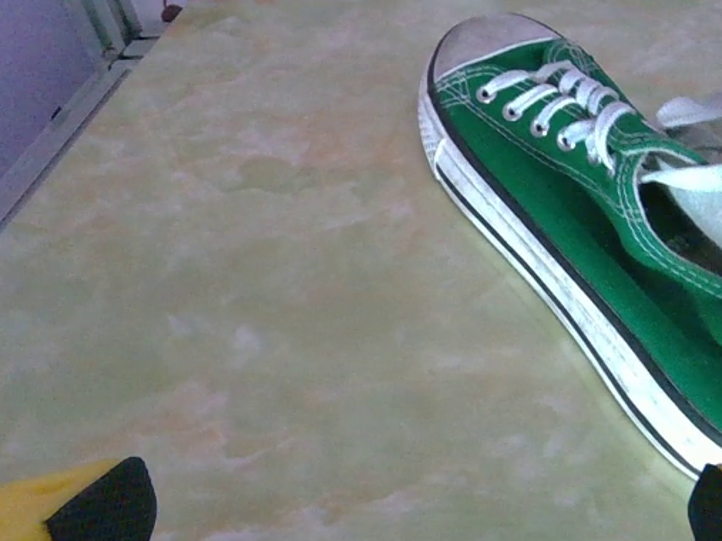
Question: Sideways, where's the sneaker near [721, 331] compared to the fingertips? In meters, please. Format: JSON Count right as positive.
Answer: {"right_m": 0.086}

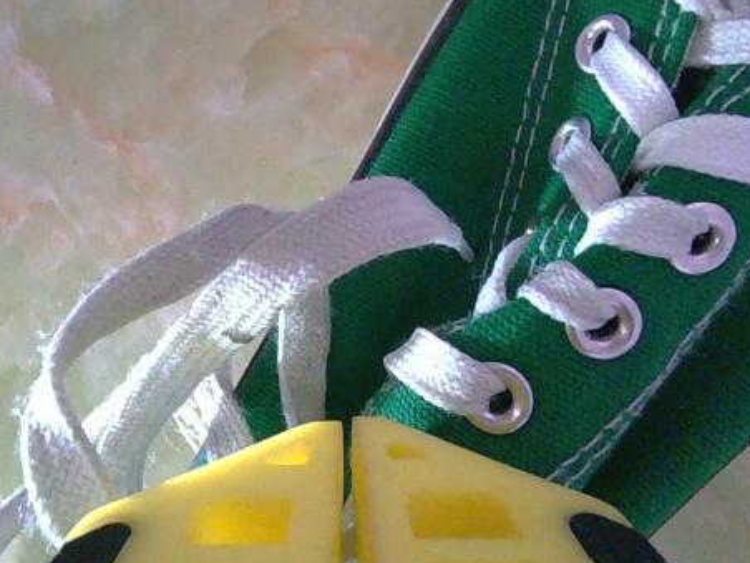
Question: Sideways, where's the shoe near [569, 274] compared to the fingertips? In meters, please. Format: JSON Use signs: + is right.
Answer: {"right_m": 0.028}

